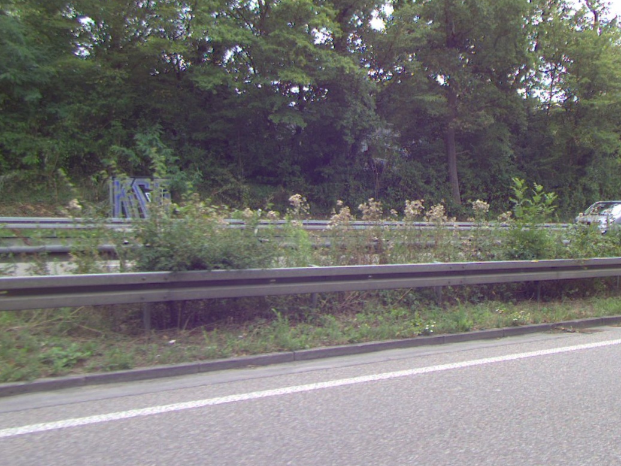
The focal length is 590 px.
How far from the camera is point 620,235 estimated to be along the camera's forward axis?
401 inches

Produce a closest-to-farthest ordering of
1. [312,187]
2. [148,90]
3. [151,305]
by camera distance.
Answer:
[151,305] → [148,90] → [312,187]

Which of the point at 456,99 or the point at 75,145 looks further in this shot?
the point at 456,99

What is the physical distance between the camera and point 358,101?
75.3 ft

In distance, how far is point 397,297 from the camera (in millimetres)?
7853

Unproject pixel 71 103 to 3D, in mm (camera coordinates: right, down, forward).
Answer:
(-8690, -4576, 22041)

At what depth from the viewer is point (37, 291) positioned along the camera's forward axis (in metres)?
5.68

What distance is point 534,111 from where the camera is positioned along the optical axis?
35114 mm

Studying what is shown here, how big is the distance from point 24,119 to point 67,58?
2.58 m

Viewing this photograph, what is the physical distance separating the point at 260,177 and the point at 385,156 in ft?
23.0

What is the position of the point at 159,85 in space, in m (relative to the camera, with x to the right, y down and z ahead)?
(-7.35, -6.93, 29.15)

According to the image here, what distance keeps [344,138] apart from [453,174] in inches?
235

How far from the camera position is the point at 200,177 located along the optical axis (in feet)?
82.9

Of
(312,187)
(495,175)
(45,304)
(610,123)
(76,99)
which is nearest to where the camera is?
(45,304)

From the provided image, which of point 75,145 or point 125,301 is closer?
point 125,301

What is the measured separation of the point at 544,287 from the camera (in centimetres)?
952

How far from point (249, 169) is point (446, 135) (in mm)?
10529

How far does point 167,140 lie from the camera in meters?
25.1

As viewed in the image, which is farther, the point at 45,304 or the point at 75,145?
the point at 75,145

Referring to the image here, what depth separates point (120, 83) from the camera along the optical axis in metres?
22.7

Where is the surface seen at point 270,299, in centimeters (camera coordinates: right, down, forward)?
(-48, 79, 744)

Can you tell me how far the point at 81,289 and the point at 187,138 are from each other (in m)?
21.3

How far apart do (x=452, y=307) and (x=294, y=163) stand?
63.2 ft
